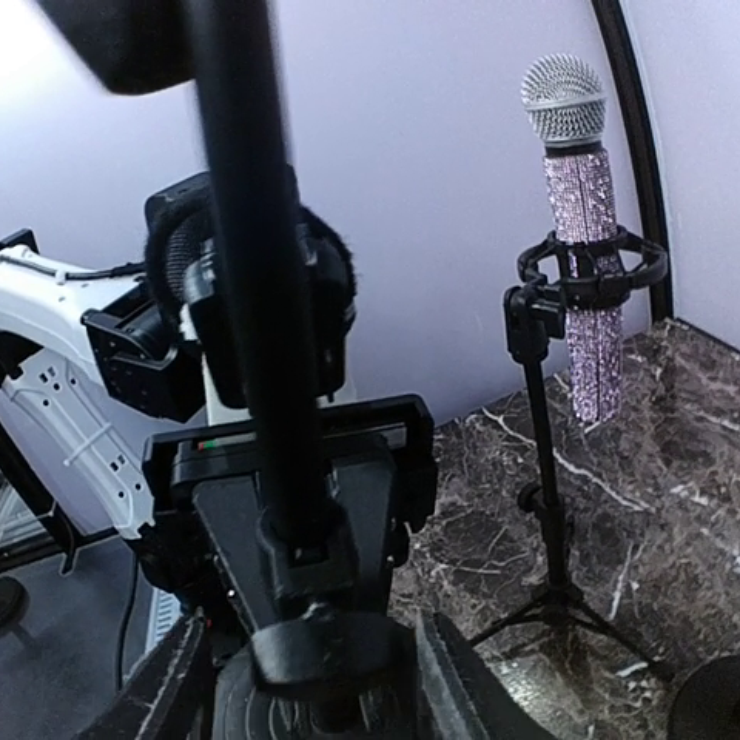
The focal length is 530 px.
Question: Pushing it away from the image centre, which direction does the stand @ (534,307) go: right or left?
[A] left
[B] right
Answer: [B]

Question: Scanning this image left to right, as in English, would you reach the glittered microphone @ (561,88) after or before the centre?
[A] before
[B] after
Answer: [B]

